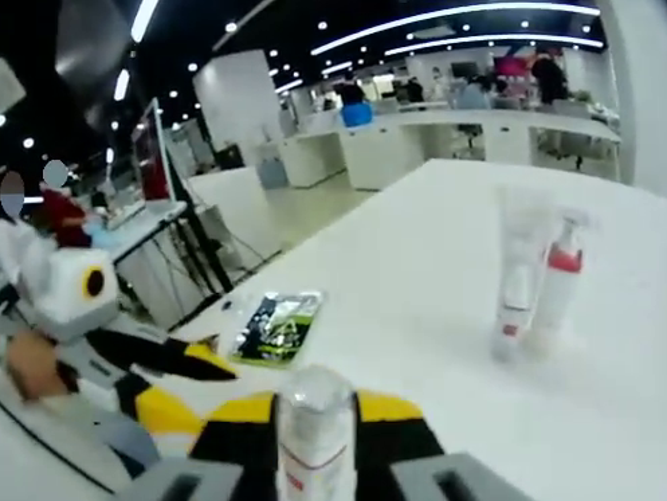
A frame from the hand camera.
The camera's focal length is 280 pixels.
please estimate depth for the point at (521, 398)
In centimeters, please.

21.3 centimeters.

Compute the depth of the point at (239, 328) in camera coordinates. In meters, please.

0.429 meters.

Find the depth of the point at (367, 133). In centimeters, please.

262.4 centimeters.

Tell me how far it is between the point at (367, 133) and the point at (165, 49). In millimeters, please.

3067 millimeters.

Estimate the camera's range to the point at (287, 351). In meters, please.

0.358 meters.

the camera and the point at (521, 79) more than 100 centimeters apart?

Yes.

